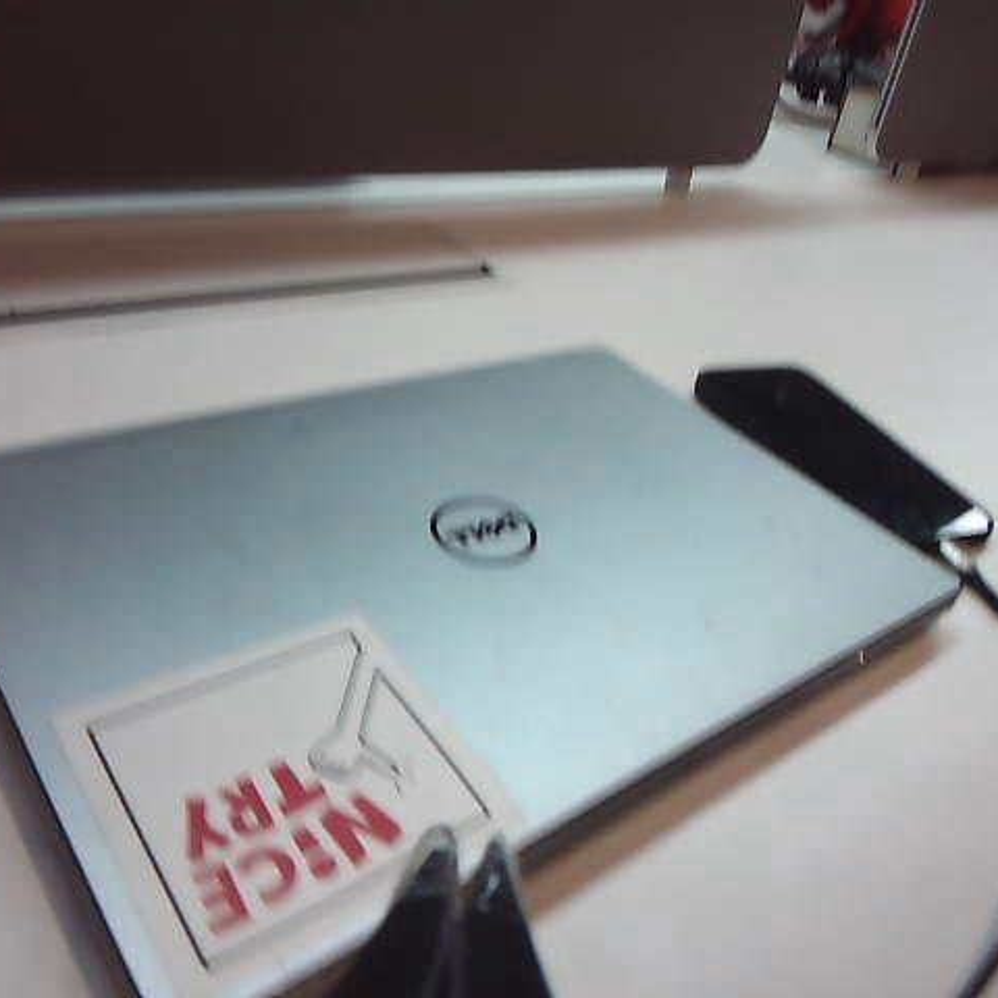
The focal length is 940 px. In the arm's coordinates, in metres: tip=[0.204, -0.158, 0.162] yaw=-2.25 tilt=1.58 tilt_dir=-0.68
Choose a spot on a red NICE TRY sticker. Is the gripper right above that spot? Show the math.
Red NICE TRY sticker: pixel (279, 791)
Spot straight below the gripper: below the picture
Offset right in the picture ≈ -0.048 m
Offset up in the picture ≈ 0.113 m
Picture right, in the arm's axes = (cos(yaw), sin(yaw)) = (cos(-2.25), sin(-2.25)) = (-0.628, -0.778)
Picture up, in the arm's axes = (-sin(yaw), cos(yaw)) = (0.778, -0.628)
Move = offset right × picture right + offset up × picture up = -0.048 × (-0.628, -0.778) + 0.113 × (0.778, -0.628) = (0.118, -0.034) m
Goal = tip + move = (0.204, -0.158) + (0.118, -0.034) = (0.322, -0.192) m
Distance to move = √(0.118² + (-0.034)²) = 0.123 m
Lined up (within 0.02 m)? 0.123 ≥ 0.02, so no
